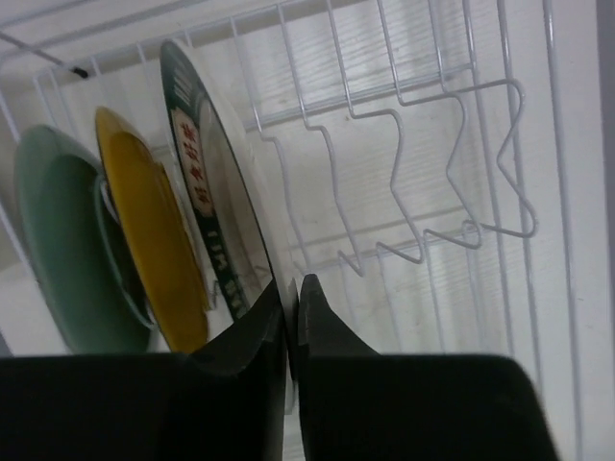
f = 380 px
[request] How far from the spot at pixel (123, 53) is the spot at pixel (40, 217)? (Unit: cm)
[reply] 16.0 cm
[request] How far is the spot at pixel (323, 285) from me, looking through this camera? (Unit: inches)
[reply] 11.7 in
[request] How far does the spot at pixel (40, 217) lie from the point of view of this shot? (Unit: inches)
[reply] 5.7 in
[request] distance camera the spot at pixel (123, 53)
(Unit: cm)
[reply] 25.4 cm
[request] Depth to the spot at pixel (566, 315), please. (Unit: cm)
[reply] 30.4 cm
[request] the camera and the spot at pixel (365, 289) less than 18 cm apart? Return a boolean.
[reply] false
